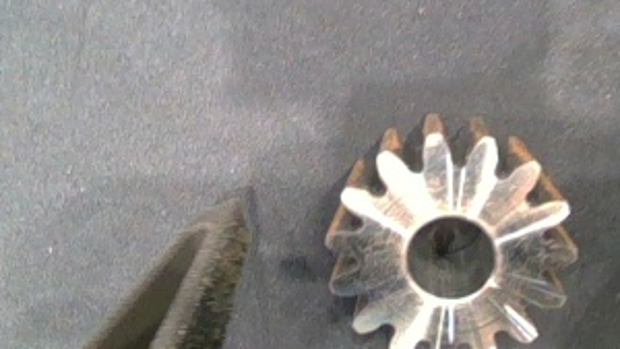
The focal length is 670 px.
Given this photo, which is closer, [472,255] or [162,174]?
[472,255]

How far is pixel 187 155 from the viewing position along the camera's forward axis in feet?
0.455

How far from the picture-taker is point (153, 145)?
139 millimetres

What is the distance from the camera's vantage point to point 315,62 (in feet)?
0.427

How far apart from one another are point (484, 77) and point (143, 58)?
0.064 m

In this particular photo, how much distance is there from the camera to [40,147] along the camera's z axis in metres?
0.143

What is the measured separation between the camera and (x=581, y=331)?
133 mm

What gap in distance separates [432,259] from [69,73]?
78mm

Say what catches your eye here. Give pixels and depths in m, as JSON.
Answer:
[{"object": "planetary gears", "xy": [451, 267], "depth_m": 0.116}]

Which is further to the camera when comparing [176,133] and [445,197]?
[176,133]

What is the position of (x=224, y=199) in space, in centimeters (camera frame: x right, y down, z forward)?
(-1.7, 0.5, 13.9)

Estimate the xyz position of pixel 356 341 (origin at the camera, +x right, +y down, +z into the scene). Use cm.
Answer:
(1.0, 3.6, 14.2)

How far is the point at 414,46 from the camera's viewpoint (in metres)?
0.126

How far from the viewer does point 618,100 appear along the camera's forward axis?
0.122 m

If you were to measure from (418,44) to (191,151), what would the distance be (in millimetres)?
49

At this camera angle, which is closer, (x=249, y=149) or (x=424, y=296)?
(x=424, y=296)

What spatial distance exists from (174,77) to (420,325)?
0.066m

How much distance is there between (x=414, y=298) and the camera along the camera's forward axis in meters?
0.110
